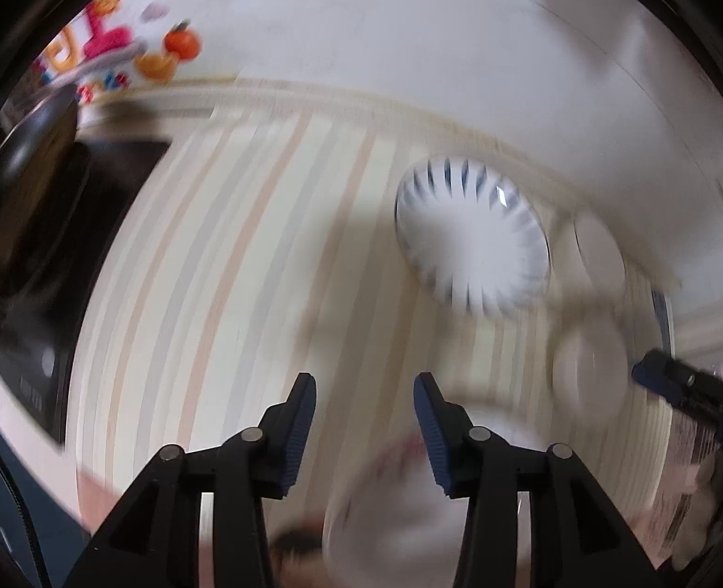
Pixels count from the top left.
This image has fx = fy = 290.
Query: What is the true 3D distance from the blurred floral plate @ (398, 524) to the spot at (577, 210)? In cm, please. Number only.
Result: 45
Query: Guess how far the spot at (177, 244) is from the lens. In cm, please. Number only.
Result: 24
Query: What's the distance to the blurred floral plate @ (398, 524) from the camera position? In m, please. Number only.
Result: 0.19
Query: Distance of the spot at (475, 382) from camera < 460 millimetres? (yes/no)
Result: yes
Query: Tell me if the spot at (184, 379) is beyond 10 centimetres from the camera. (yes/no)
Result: yes
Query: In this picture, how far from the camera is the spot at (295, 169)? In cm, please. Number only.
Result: 28
